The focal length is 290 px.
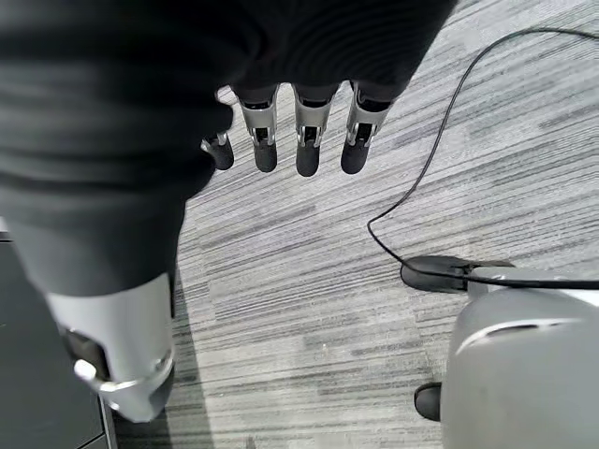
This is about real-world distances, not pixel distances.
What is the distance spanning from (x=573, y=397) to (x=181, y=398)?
83.9 cm

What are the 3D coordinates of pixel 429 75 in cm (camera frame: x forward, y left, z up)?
(57.9, -28.0, 31.8)

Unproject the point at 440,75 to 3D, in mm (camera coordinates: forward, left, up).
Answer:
(571, -298, 314)

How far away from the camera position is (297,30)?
0.217 feet

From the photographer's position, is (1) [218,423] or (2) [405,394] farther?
(1) [218,423]

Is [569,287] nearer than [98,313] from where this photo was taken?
No

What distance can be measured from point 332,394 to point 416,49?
0.68m

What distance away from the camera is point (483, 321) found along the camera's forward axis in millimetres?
226

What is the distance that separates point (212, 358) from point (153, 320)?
2.480 ft

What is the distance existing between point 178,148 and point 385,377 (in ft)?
2.13

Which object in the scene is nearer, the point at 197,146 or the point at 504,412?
the point at 197,146

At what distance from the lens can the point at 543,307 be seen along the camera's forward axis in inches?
8.53

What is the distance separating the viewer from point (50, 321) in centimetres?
50.7

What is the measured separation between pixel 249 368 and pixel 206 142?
673 millimetres

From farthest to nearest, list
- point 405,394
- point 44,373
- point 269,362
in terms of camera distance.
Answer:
point 269,362
point 405,394
point 44,373

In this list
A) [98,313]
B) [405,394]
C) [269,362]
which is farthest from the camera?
[269,362]

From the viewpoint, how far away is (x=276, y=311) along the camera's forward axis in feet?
2.27

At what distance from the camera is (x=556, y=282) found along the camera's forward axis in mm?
252

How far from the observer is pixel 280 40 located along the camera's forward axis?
0.224 feet

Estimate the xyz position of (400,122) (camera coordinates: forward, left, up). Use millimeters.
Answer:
(596, -231, 234)

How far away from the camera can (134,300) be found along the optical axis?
66 millimetres

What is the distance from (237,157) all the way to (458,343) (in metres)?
0.64

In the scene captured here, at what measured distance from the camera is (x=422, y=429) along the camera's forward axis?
0.57 metres
